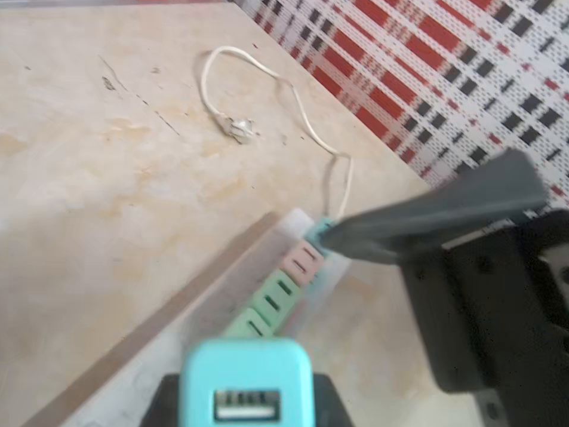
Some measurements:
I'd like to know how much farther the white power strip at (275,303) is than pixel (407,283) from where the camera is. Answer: Roughly 10.1 centimetres farther from the camera.
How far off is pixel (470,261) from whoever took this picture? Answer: Its depth is about 17.5 centimetres.
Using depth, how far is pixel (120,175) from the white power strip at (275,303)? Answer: Close to 19.8 centimetres.
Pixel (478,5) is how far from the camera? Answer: It's roughly 60.1 centimetres from the lens.
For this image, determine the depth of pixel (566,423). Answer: About 14.8 centimetres.
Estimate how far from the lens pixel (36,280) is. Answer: 28.5 centimetres or so.
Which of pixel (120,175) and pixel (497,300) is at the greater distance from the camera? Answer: Pixel (120,175), it's more distant.
